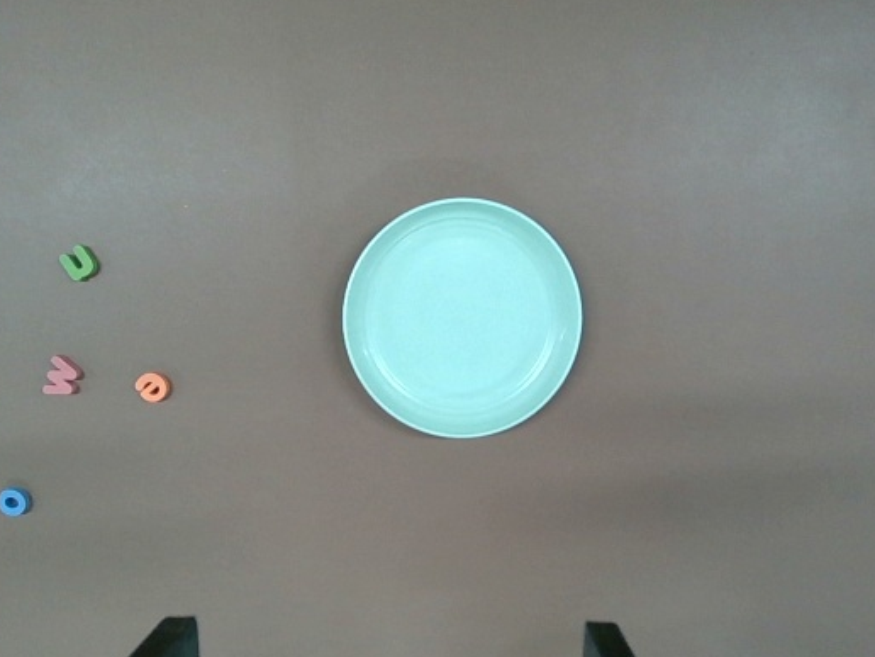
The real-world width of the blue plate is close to 20 cm.
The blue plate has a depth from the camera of 56 cm.
